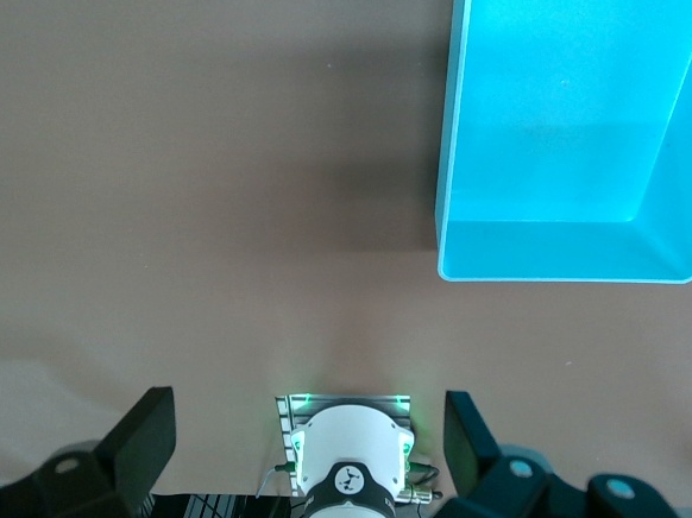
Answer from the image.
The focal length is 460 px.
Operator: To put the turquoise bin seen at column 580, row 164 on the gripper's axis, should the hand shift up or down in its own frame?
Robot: up
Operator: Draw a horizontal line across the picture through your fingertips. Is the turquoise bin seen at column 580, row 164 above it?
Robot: yes
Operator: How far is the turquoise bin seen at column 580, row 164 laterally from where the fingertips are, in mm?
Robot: 259 millimeters to the right
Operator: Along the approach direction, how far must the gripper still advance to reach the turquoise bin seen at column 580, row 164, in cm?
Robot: 32.1 centimeters
